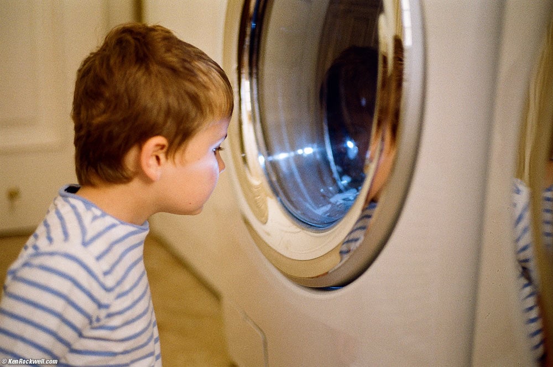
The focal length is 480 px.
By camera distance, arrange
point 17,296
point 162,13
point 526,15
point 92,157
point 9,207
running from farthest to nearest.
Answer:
point 9,207 → point 162,13 → point 92,157 → point 17,296 → point 526,15

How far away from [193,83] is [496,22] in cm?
35

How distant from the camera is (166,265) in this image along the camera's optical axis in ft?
5.31

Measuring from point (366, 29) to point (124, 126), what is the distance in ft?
1.27

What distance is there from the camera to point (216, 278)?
1.42 meters

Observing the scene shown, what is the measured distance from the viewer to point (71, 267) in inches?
20.8

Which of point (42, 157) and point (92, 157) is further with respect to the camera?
point (42, 157)

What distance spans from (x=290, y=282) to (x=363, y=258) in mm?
184

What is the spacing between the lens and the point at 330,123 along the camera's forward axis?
821mm

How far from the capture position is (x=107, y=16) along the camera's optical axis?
182cm

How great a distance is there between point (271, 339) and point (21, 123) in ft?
4.80

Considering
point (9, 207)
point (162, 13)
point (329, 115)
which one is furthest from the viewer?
point (9, 207)

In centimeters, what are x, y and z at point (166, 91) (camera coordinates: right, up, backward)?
(-14, 11, -59)

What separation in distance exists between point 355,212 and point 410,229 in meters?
0.07

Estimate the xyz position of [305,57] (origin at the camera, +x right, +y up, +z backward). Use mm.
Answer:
(50, 216, -815)

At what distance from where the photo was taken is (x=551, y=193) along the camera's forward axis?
1.15 ft

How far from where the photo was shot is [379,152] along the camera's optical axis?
1.67ft

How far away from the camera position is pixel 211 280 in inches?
57.6

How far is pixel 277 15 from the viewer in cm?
79

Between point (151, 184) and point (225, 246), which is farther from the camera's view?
point (225, 246)

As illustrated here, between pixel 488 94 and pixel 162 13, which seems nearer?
pixel 488 94

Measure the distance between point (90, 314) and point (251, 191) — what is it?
1.09 feet

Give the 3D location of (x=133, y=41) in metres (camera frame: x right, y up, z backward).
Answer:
(-0.18, 0.18, -0.61)
